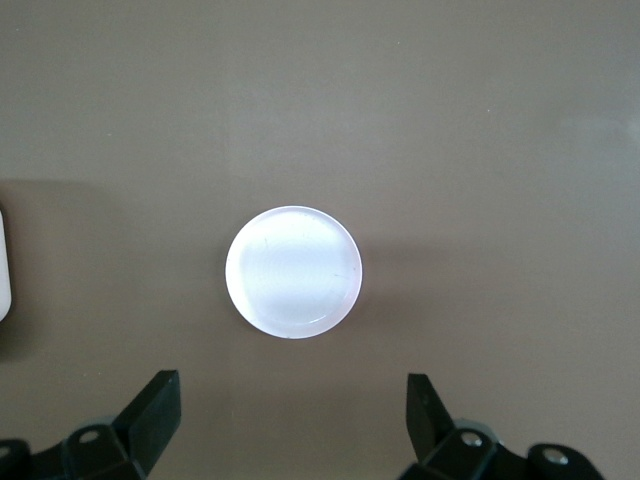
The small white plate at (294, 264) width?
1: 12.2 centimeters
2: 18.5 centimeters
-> 2
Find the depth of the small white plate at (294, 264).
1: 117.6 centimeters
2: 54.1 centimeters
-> 2
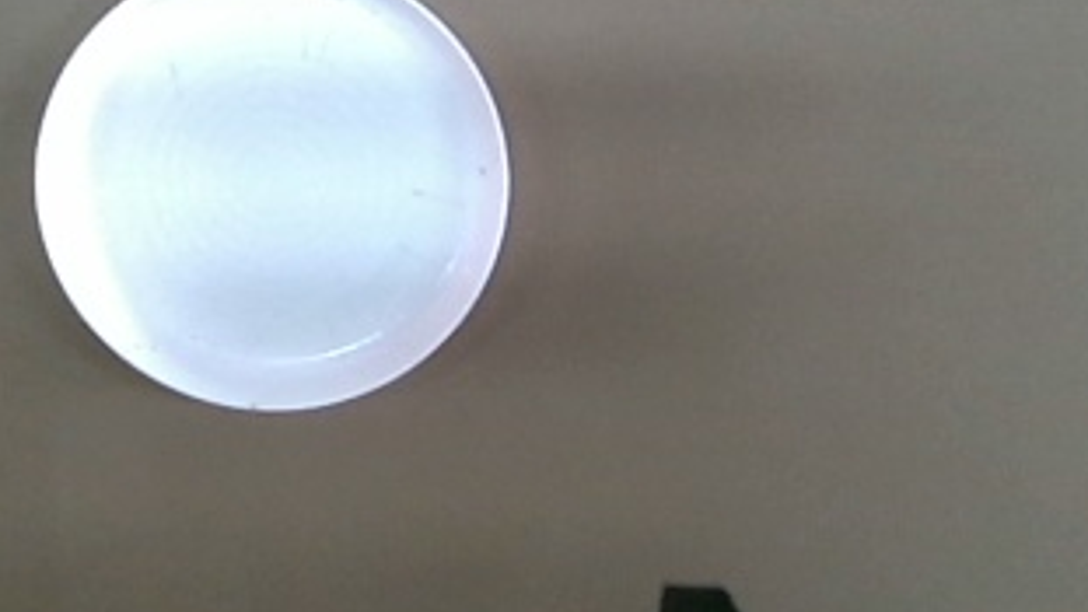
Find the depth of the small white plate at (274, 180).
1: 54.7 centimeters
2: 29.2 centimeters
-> 1
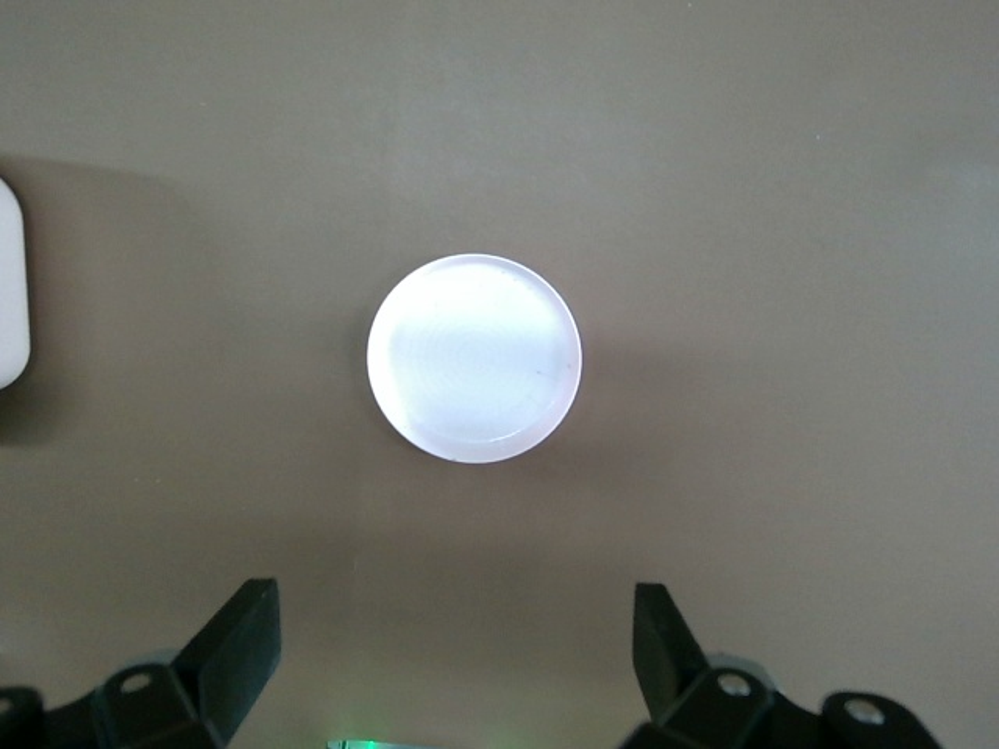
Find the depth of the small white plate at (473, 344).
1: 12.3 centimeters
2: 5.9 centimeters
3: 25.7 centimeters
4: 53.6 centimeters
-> 4
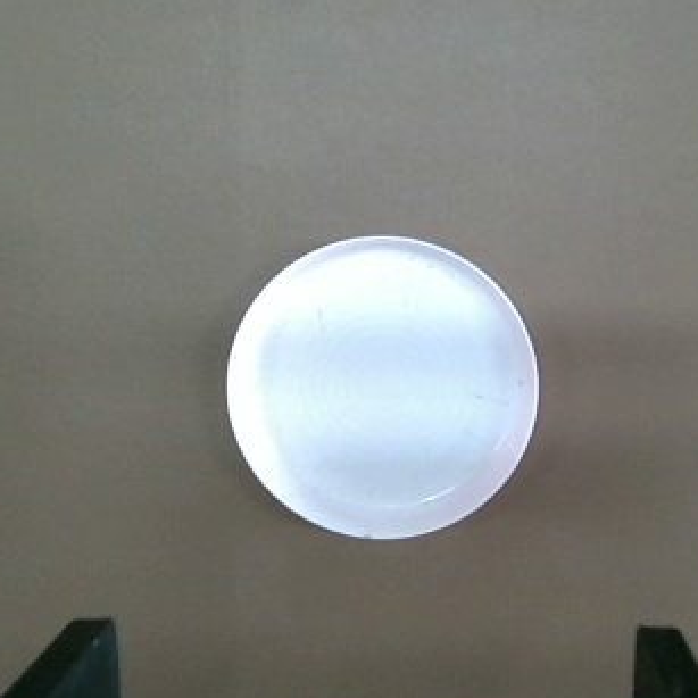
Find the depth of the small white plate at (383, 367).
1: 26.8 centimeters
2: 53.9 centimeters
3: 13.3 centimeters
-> 2
